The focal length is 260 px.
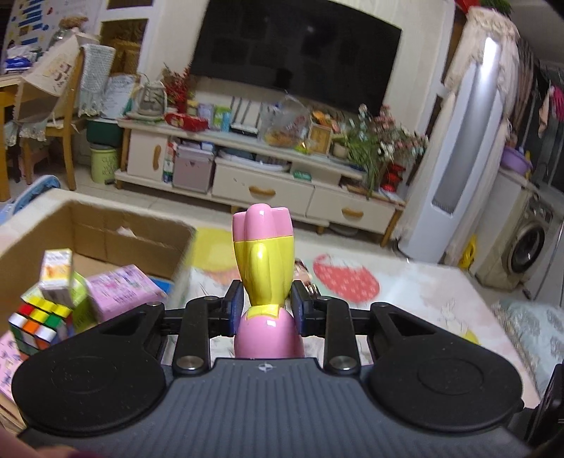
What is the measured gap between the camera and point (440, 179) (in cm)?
121.4

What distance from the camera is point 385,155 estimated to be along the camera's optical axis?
1.288 meters

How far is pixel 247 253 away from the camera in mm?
130

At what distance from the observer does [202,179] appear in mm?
1278

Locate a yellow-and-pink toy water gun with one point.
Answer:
(263, 268)

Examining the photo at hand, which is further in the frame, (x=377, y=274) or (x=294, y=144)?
(x=294, y=144)

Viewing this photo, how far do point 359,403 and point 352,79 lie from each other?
1.595 metres

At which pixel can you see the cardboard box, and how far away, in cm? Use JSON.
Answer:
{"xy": [106, 226], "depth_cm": 29.2}

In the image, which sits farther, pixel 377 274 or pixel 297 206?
pixel 297 206

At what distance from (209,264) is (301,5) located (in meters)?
1.514

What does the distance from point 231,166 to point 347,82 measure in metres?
0.821

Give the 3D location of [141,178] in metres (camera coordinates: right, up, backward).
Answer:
(-0.702, 0.274, -1.305)

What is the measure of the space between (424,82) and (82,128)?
2.090 metres

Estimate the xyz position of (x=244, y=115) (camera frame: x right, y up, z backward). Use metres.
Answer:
(-0.155, 0.671, -1.459)

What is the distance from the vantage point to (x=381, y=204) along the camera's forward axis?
134.3cm

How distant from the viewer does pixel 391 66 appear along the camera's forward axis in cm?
122.3

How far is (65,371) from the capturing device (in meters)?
0.045

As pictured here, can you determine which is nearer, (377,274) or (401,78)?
(377,274)

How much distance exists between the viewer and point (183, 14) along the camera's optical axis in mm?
1110
